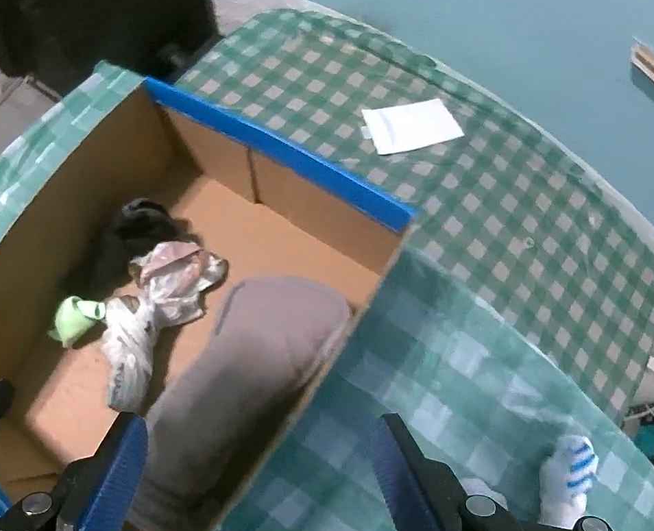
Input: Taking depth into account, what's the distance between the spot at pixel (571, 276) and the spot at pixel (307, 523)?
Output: 71 centimetres.
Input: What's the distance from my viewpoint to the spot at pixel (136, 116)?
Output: 29 centimetres.
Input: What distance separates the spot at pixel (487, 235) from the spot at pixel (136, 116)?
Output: 64 centimetres.
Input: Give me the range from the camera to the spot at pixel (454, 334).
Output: 34 centimetres.
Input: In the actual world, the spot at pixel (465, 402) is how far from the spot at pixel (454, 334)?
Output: 6 centimetres.
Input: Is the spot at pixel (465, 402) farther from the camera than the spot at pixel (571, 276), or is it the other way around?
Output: The spot at pixel (571, 276).
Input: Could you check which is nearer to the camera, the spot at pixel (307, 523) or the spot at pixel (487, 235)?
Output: The spot at pixel (307, 523).
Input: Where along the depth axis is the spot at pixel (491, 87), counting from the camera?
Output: 80 centimetres.
